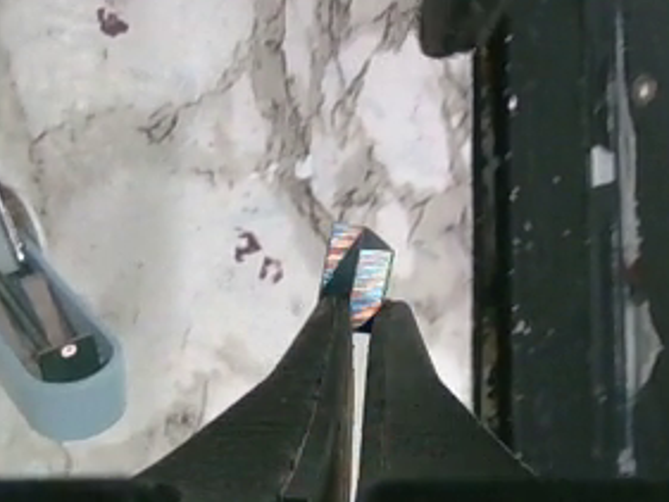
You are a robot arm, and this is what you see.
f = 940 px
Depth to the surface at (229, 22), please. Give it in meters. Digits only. 0.30
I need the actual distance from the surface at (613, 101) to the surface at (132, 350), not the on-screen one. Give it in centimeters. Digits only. 23
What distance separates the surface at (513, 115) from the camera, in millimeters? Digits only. 366
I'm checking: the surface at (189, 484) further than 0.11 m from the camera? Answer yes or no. no
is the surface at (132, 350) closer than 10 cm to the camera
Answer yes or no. no
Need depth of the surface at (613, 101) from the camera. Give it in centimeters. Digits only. 39
